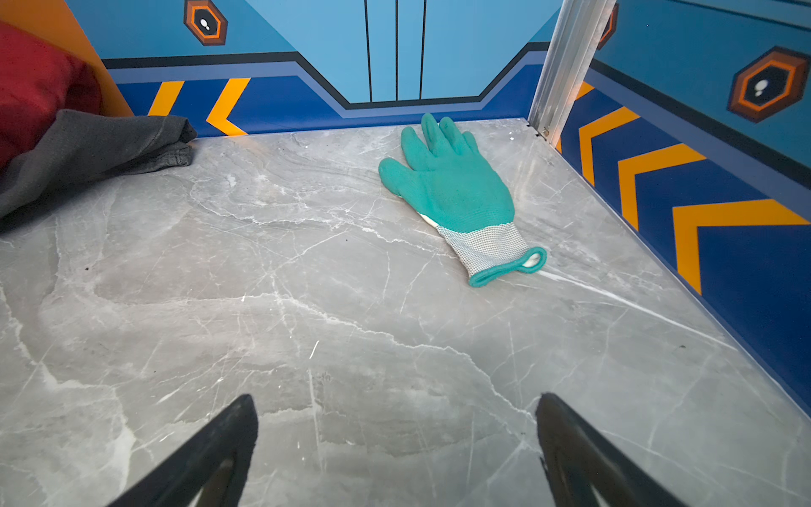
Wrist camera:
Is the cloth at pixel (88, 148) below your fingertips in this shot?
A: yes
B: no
B
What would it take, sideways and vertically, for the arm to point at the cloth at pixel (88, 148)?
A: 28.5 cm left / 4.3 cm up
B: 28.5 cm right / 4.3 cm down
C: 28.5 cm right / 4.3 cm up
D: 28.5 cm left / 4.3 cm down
A
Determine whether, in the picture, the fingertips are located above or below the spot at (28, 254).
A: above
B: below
B
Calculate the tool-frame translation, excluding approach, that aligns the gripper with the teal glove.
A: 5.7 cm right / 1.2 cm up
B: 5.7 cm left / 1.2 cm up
A
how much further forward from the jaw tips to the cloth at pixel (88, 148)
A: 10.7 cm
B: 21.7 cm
B
